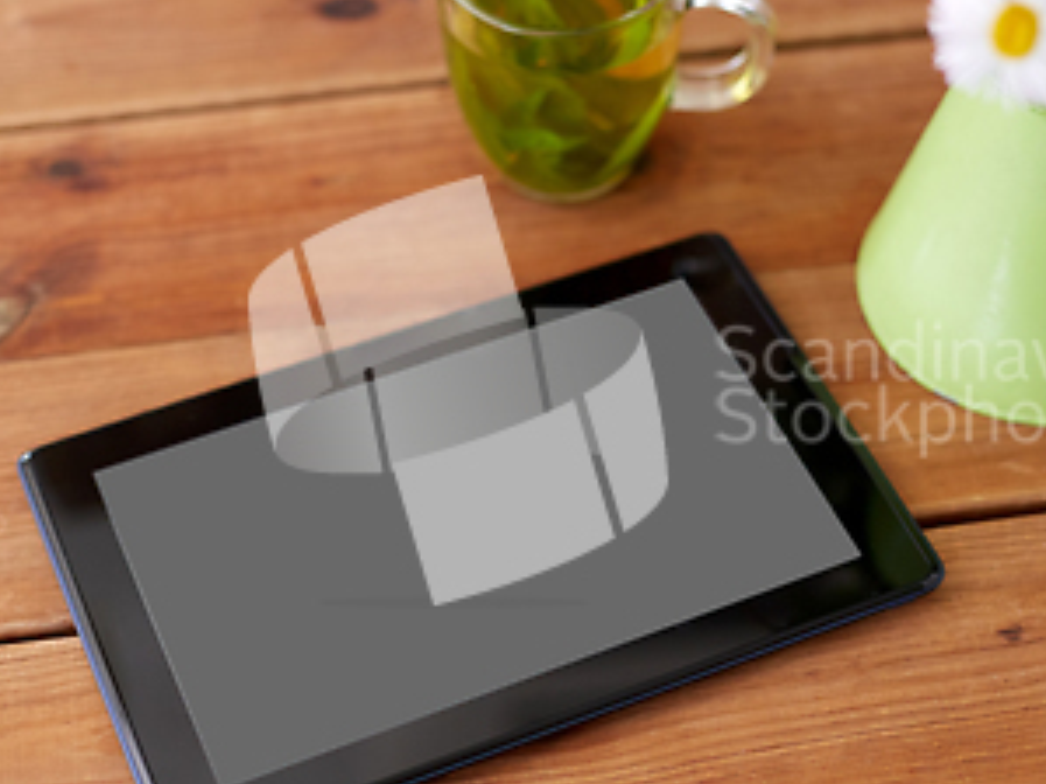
the tablet computer size along longest axis (centimeters): 23.4
the herbal tea in cup range from camera (centimeters): 72.6
the tablet computer depth value (centimeters): 66.4
